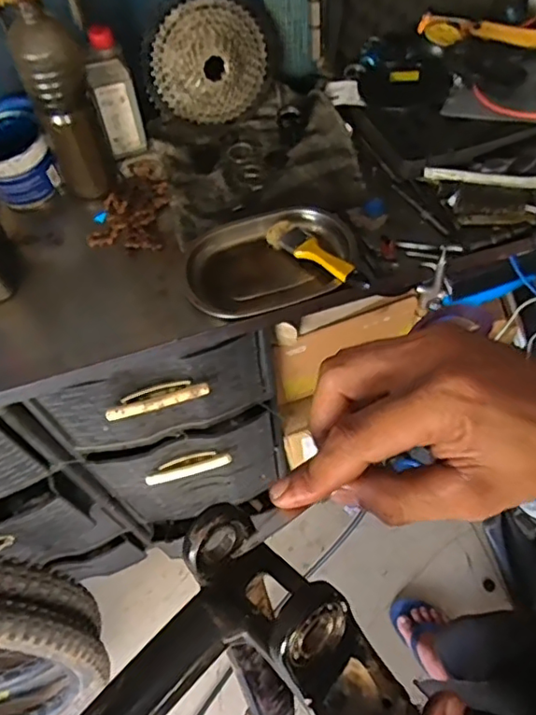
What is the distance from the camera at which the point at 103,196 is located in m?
0.815

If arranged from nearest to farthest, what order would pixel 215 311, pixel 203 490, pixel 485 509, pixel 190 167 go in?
pixel 485 509, pixel 215 311, pixel 190 167, pixel 203 490

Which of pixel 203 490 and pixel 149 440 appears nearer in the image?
pixel 149 440

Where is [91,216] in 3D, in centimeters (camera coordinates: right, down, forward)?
(-26.6, -21.3, 86.3)

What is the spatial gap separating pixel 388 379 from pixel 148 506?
37.77 inches

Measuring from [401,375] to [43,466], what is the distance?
731mm

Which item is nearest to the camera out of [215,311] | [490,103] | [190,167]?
[215,311]

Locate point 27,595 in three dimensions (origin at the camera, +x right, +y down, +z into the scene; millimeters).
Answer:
(-375, 372, 894)

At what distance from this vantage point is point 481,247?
0.718 m

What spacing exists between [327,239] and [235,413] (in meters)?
0.315

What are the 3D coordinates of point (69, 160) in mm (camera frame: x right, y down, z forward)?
(-265, -264, 765)

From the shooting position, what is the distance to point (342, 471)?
0.793 ft

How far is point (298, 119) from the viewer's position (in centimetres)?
83.6

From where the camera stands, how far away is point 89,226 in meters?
0.869

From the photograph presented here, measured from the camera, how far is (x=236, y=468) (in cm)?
104.7

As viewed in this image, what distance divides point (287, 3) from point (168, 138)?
253 millimetres

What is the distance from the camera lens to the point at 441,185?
2.551 feet

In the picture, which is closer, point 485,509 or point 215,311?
point 485,509

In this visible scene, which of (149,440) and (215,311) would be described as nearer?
(215,311)

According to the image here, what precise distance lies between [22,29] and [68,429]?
50.5 centimetres

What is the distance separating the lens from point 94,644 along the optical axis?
0.973 metres

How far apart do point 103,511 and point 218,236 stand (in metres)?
0.611

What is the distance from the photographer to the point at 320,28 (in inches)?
32.00
